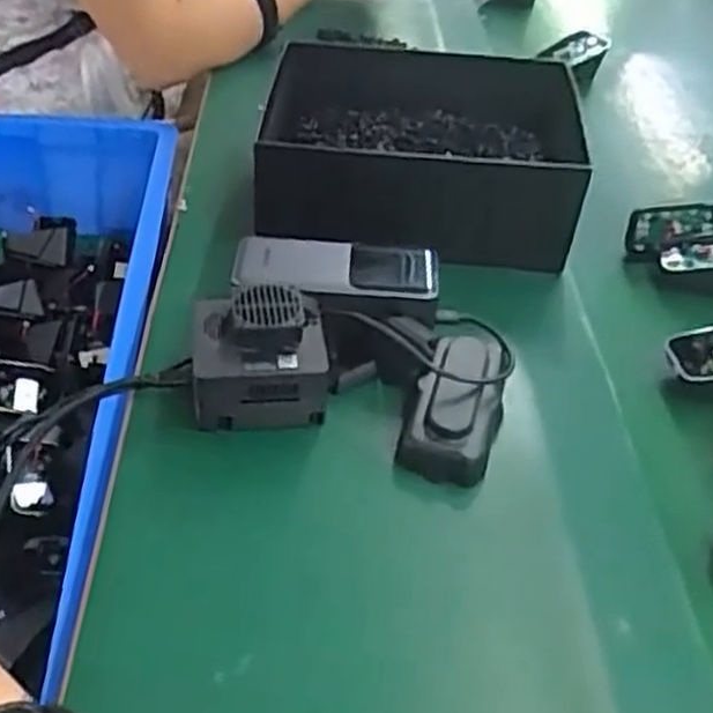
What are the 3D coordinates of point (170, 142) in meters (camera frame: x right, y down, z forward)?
(-0.186, -0.213, 0.861)

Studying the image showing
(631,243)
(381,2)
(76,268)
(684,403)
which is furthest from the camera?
(381,2)

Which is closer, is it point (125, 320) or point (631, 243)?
point (631, 243)

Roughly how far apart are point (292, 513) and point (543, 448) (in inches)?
6.30

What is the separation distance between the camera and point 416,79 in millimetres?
774

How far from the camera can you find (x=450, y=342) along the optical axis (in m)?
0.55

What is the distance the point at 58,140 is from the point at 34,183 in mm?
56

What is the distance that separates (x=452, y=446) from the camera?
1.615 feet

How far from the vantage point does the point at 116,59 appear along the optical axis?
94.3 cm

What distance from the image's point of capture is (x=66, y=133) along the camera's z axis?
2.859 ft

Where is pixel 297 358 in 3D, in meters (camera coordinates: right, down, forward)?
(-0.035, 0.001, 0.501)

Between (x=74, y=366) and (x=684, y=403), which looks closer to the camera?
(x=684, y=403)

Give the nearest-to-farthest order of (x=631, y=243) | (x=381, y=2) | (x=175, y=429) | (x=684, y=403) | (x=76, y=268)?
(x=175, y=429) < (x=684, y=403) < (x=631, y=243) < (x=76, y=268) < (x=381, y=2)

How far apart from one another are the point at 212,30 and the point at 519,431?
0.59 metres

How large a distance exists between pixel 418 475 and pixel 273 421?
89mm

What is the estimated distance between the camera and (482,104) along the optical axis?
771 mm

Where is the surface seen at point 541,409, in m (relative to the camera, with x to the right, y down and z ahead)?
(0.113, 0.033, 0.564)

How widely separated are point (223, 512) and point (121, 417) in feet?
0.31

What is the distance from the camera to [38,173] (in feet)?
2.93

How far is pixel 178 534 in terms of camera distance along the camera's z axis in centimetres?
47.4

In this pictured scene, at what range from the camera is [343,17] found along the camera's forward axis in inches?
40.10

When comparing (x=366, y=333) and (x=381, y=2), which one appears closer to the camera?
(x=366, y=333)

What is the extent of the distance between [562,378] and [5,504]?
0.39 meters
